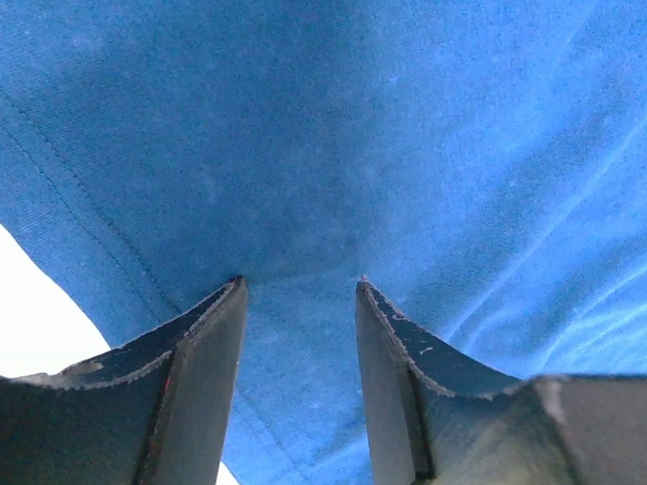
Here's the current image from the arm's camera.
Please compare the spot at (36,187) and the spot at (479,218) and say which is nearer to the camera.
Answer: The spot at (36,187) is nearer.
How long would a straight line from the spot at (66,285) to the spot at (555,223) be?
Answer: I'd say 7.2 inches.
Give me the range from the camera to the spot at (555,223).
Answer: Roughly 7.0 inches.
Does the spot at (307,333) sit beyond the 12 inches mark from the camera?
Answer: No.
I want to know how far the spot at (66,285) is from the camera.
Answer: Approximately 5.2 inches.
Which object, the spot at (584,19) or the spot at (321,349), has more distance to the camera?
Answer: The spot at (321,349) lies farther out.
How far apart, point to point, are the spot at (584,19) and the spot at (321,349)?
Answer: Just about 5.8 inches.
